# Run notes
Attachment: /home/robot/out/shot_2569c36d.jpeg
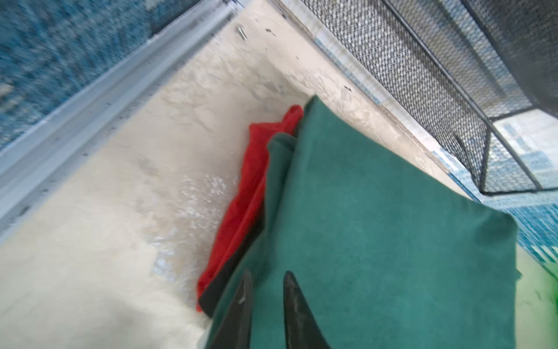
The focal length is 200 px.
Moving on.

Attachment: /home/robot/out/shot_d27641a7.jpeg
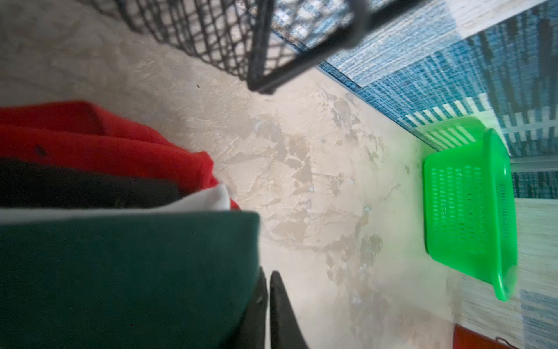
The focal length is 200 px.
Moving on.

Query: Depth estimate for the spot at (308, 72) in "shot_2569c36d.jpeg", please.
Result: Approximately 11.2 inches.
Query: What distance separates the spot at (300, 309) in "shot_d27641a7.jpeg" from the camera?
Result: 7.3 inches, roughly.
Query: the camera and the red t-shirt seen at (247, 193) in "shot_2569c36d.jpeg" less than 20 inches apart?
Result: yep
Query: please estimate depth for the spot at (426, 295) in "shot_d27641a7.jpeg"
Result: Maybe 14.7 inches.
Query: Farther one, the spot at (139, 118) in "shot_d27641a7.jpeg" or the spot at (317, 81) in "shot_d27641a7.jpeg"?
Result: It would be the spot at (317, 81) in "shot_d27641a7.jpeg".
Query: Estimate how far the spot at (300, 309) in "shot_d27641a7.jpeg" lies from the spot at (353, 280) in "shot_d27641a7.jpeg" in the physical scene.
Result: It's about 3.6 inches.
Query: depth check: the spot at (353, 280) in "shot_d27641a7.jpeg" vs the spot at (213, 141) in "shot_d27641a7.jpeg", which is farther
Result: The farther one is the spot at (353, 280) in "shot_d27641a7.jpeg".
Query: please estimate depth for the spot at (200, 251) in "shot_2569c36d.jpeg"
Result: It's about 6.8 inches away.
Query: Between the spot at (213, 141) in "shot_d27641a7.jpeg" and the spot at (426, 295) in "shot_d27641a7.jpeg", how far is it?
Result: ~18.9 inches
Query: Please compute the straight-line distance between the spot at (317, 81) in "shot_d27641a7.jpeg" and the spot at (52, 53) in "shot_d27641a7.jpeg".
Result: Roughly 8.2 inches.
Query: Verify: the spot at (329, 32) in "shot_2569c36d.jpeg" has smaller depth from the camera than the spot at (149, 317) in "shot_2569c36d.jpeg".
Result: nope
